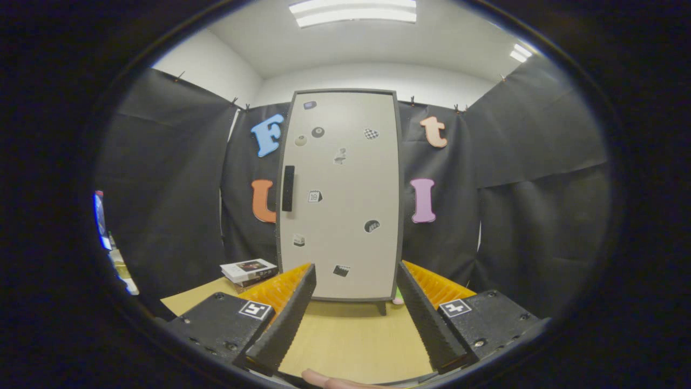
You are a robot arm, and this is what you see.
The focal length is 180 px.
Question: Edge to edge, how wide is the shoe cabinet?
Answer: 346 millimetres.

